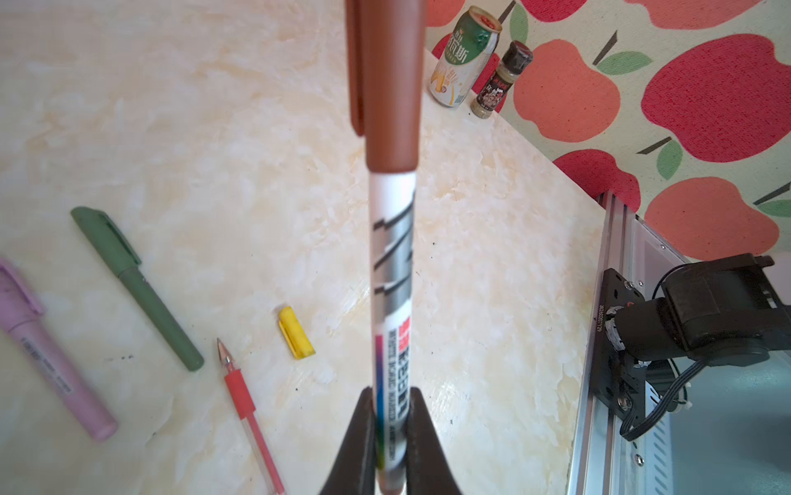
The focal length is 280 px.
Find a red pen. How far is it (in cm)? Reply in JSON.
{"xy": [240, 394], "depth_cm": 19.0}
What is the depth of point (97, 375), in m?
0.174
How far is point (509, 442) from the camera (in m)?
0.254
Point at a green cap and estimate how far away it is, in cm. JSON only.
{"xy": [111, 244], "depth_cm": 19.7}
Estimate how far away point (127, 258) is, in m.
0.198
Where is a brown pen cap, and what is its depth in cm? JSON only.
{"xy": [385, 24], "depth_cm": 4.4}
